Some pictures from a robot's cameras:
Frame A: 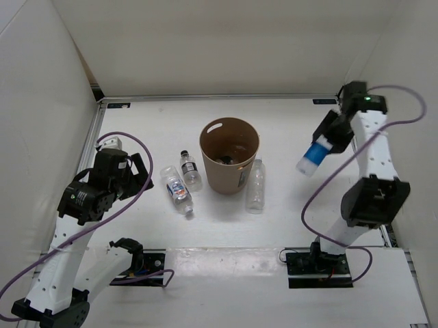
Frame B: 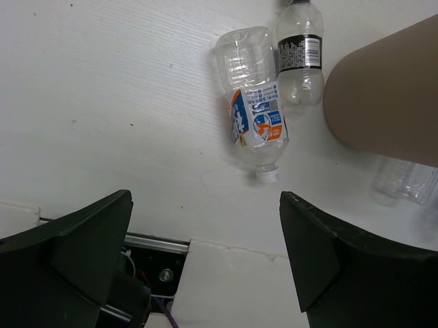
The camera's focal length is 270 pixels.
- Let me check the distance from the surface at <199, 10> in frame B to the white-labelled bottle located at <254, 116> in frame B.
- My estimate is 16.2 centimeters.
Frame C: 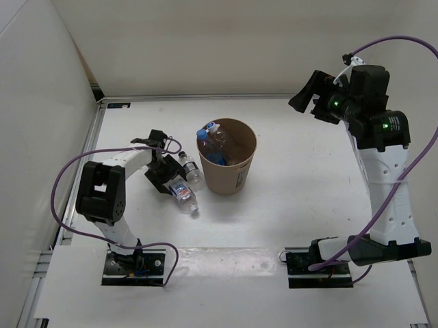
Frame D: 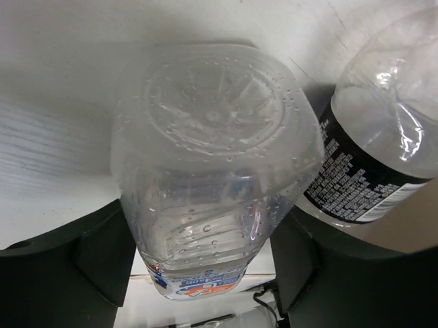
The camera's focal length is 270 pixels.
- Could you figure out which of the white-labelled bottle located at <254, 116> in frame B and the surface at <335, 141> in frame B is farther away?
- The surface at <335, 141> in frame B sits farther back.
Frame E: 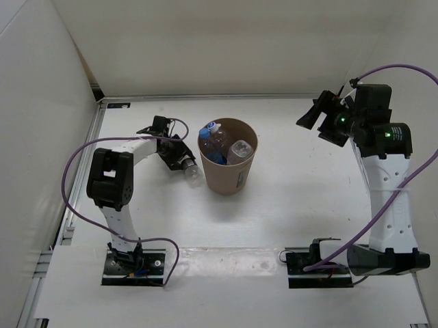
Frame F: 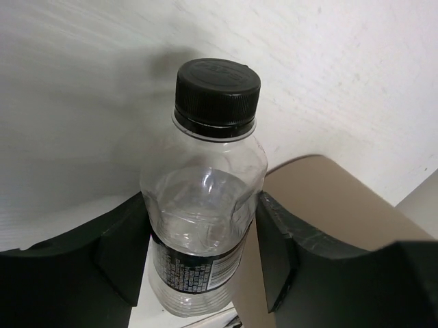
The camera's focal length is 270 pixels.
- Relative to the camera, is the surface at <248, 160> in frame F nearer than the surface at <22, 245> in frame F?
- yes
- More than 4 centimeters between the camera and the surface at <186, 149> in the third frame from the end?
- yes
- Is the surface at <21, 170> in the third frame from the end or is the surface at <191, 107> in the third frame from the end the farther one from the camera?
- The surface at <21, 170> in the third frame from the end is farther.
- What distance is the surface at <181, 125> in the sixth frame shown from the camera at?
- The camera is 10.1 centimeters from the surface at <181, 125> in the sixth frame shown.
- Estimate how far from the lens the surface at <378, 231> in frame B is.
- That's 47.4 centimeters.
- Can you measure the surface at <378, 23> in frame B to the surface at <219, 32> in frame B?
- I'd say 25.2 centimeters.
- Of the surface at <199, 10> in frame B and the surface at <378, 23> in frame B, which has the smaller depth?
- The nearer one is the surface at <199, 10> in frame B.
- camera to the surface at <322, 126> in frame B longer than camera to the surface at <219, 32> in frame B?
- yes
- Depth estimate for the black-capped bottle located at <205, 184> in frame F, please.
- Roughly 10.5 centimeters.
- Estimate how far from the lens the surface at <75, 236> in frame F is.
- I'd estimate 8.3 centimeters.
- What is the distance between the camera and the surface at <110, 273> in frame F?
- Maybe 8.6 centimeters.
